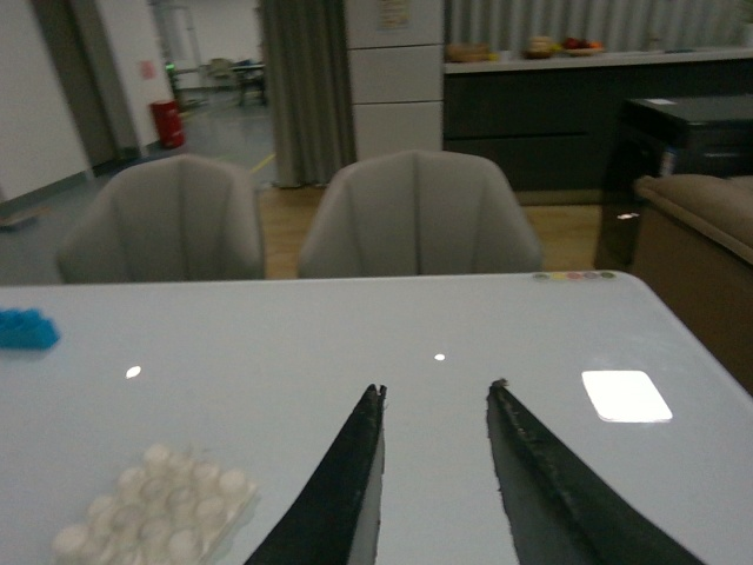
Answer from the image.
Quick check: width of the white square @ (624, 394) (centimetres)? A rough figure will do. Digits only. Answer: 8
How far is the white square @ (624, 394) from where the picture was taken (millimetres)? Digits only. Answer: 554
